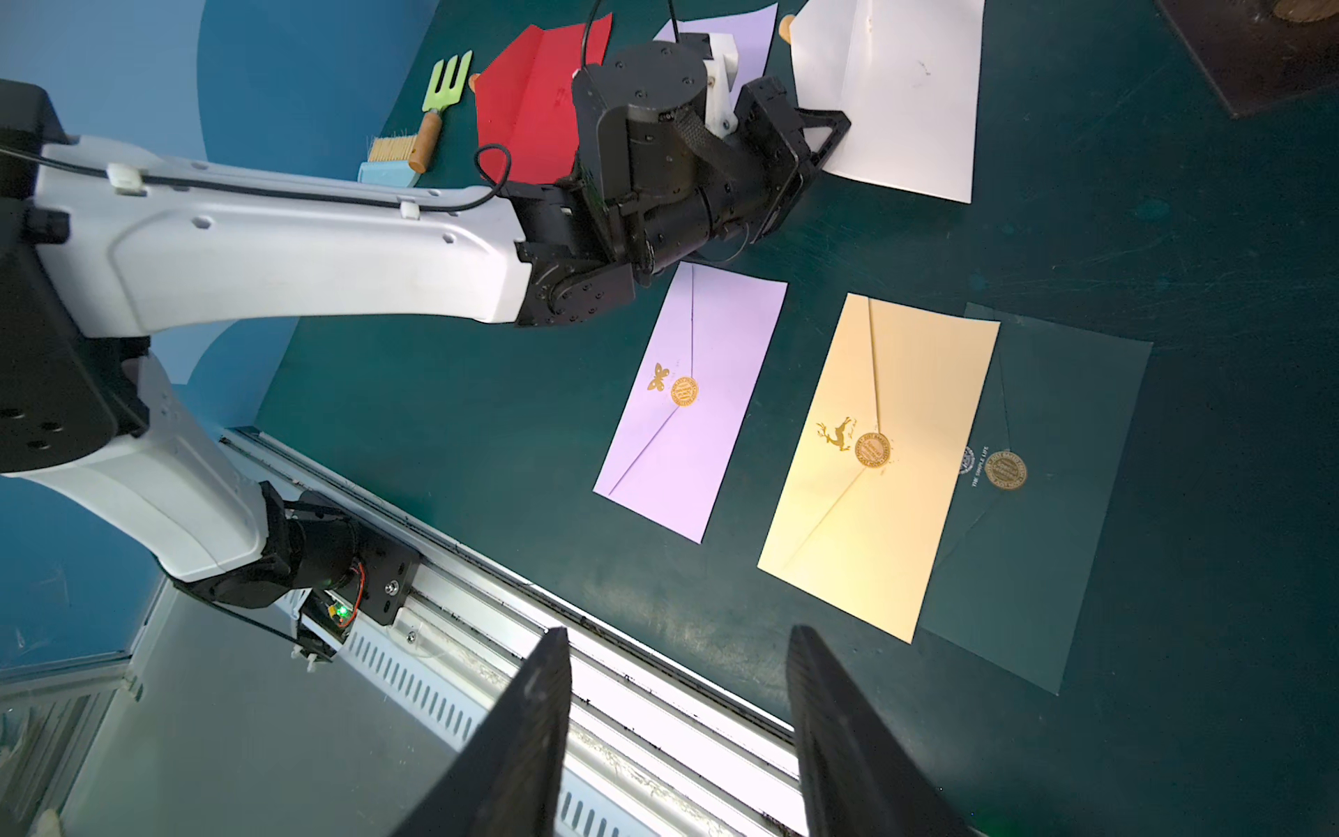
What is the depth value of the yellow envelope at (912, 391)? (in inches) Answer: 14.1 inches
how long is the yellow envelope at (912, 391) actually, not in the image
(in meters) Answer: 0.220 meters
